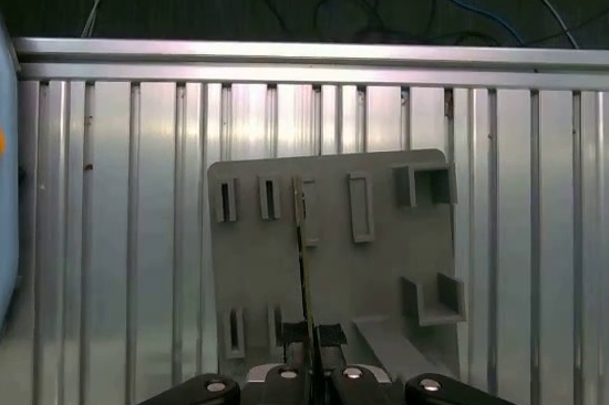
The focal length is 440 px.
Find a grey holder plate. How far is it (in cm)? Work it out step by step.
Pixel: (378, 207)
Opposite edges: (215, 275), (453, 260)
Span in pixels = √((453 − 215)² + (275 − 260)²) = 238 px
True span ≈ 20.7 cm
Depth = focal length × true span / span in pixels = 440 × 20.7 / 238 = 38.3 cm
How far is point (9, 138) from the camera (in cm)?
33.9
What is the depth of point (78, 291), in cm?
37.6
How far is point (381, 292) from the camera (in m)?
0.377
